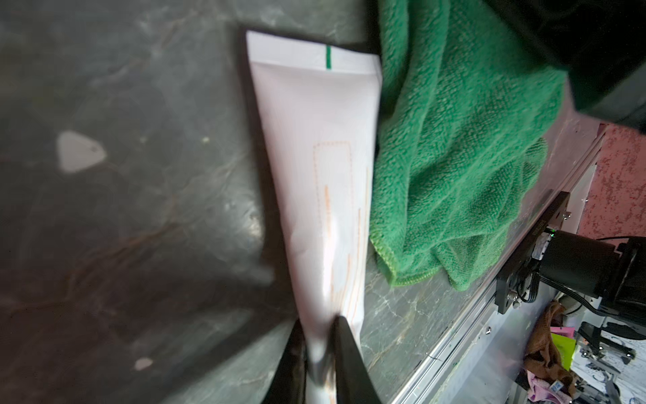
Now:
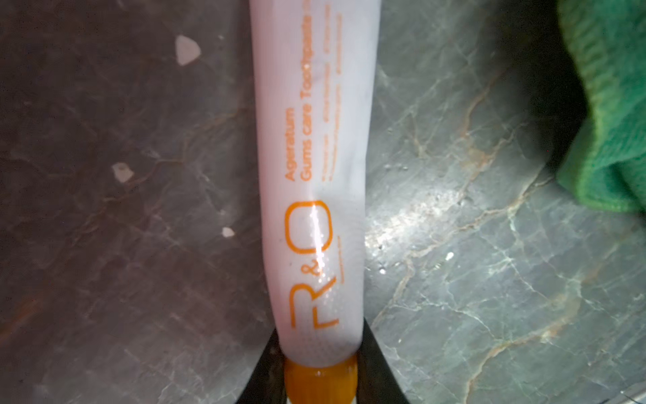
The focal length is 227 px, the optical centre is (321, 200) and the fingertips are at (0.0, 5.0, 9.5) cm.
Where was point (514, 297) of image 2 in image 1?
[386, 323]
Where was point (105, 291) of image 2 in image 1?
out of view
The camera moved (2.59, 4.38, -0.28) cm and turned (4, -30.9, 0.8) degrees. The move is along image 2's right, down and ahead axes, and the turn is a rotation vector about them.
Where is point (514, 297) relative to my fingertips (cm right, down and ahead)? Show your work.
In image 1: (386, 323)
Lens distortion: small
Without the rotation = (386, 323) rotated by (-4, 30.9, -0.8) degrees = (577, 401)
Shift in y = 401 - 297 = 104 px
Pixels from centre = 401 - 200 = 201 px
Depth = (focal length · move down - pixels from centre · move ahead) / shift = (227 · 4.38 - 201 · (-0.28)) / 104 = (994.26 - (-56.28)) / 104 = 1050.54 / 104 = 10.1 cm
Right of the camera ≈ 8.7 cm
Down from the camera ≈ 4.1 cm
From the fingertips = (right, down, depth) - fingertips = (8.7, 4.1, 10.1) - (0.0, 5.0, 9.5) = (8.7, -0.9, 0.6) cm
If I closed now, would that point be between the fingertips? no
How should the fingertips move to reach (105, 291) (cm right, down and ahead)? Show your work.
In image 1: out of view, so can't triangulate
Depth ≈ 9.3 cm
Right of the camera ≈ -8.9 cm
Down from the camera ≈ 3.5 cm
From the fingertips = (right, down, depth) - fingertips = (-8.9, 3.5, 9.3) - (0.0, 5.0, 9.5) = (-8.9, -1.5, -0.2) cm
If I closed now, would that point be between the fingertips? no
